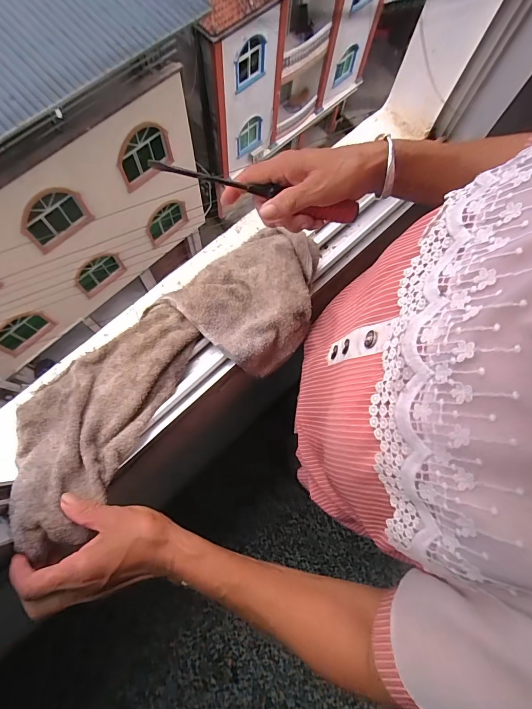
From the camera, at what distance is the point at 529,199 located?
20.9 centimetres

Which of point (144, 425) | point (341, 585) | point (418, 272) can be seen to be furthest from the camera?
point (144, 425)

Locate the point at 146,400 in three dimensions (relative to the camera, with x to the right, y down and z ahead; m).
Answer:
(-0.139, 0.054, 0.409)

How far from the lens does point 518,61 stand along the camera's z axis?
0.426 m

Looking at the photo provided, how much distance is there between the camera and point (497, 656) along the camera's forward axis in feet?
0.582

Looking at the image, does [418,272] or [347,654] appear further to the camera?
[347,654]

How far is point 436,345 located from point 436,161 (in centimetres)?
23.9

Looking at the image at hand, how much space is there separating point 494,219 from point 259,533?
1.163 m

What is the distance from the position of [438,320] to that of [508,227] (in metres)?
0.066

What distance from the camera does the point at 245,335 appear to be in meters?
0.431

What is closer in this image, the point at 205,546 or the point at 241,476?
the point at 205,546

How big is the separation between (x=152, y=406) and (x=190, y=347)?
0.083m

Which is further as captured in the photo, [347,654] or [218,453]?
[218,453]

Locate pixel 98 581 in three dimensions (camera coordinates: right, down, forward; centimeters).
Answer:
(-14.5, 19.6, 30.3)

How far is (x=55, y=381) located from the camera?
443 millimetres

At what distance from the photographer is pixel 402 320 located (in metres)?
0.249

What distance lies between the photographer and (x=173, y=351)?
41.9 centimetres

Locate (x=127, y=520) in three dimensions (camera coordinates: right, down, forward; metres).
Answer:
(-0.128, 0.153, 0.324)

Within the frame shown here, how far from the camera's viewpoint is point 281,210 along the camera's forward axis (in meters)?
0.354

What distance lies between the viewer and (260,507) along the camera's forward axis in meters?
1.193

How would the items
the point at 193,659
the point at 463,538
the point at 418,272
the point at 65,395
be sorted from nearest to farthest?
the point at 463,538 < the point at 418,272 < the point at 65,395 < the point at 193,659

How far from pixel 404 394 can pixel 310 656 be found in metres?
0.241

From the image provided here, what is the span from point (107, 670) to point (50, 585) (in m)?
1.075
